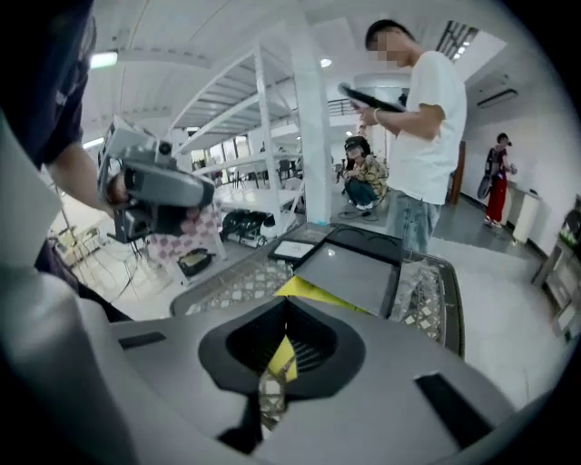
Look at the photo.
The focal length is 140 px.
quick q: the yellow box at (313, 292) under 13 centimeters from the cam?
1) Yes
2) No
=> 2
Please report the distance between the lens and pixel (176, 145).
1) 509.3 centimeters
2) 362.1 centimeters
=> 2
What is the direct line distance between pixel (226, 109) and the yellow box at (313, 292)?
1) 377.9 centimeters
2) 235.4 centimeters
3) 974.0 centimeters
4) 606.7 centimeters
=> 2
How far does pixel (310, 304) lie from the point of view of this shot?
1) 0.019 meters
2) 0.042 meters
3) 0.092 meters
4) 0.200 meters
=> 3
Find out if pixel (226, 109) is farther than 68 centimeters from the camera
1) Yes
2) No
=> 1
